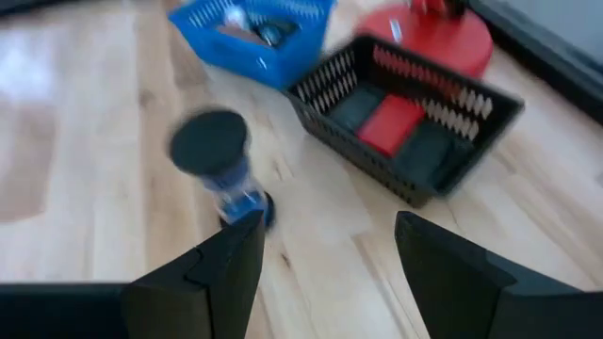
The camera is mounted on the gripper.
**Which vertical direction in the image should the gripper move in to line up with the small hourglass?**
up

**If the black tray @ (369, 60) stays put, which way does the small hourglass go to reach it, right or left?**
right

**From the red block @ (383, 132), is the gripper toward the right or left edge of the image?**
left

**Looking at the black tray @ (369, 60), would the small hourglass have to come closer to the camera or go farther from it to end up there?**
farther

**The small hourglass is staying where it is; to get the red block @ (383, 132) there, must it go farther from the camera or closer to it?**
closer

